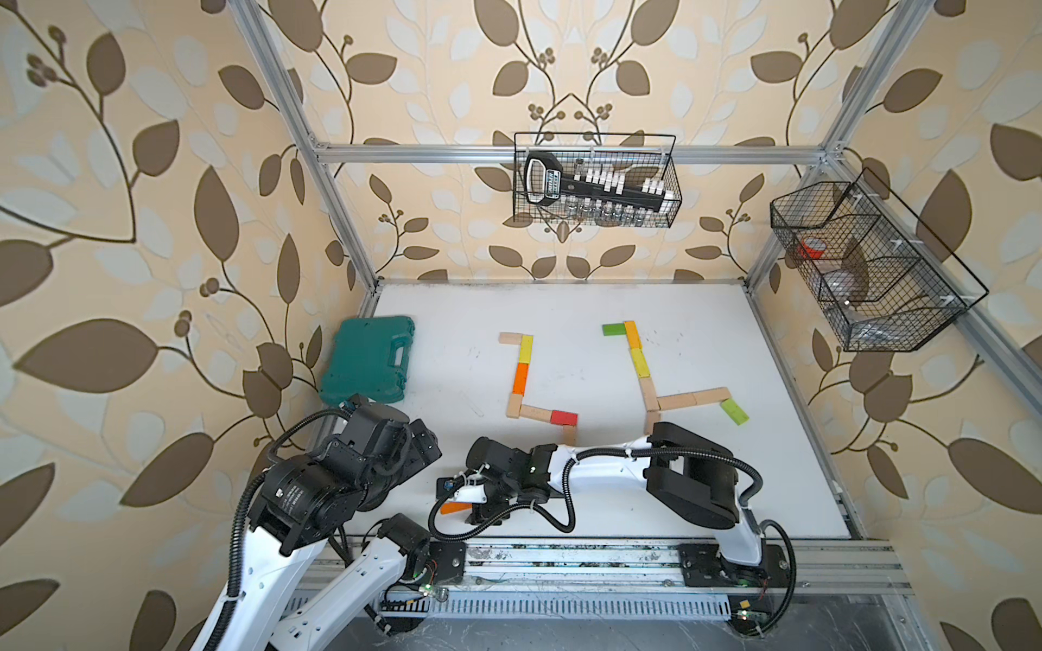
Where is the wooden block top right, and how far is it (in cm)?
(675, 401), 96.6 cm
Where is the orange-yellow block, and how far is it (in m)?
(631, 329), 1.101 m
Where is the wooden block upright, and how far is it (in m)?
(713, 395), 0.978 m
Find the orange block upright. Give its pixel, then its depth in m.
(519, 384), 0.998 m
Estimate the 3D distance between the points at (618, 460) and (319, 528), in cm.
35.2
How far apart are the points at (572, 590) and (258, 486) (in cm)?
56.9
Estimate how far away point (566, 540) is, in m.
0.777
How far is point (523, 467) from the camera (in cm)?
67.2
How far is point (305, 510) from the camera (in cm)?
38.7
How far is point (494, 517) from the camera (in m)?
0.607
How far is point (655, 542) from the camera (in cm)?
78.1
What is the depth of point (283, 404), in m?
0.857
